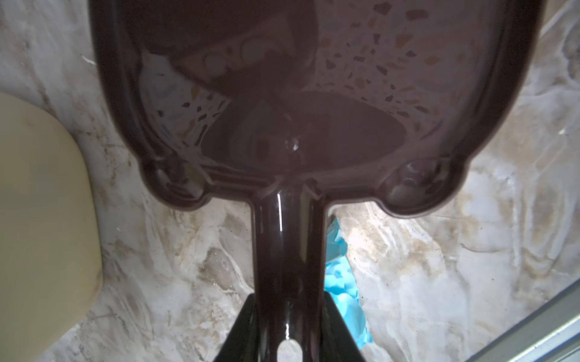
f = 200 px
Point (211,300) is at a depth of 0.167 meters.
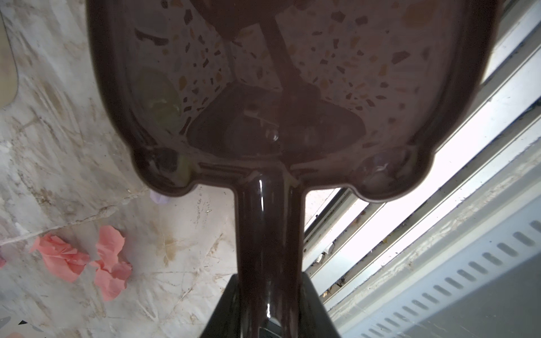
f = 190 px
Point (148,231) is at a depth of 0.200 meters.
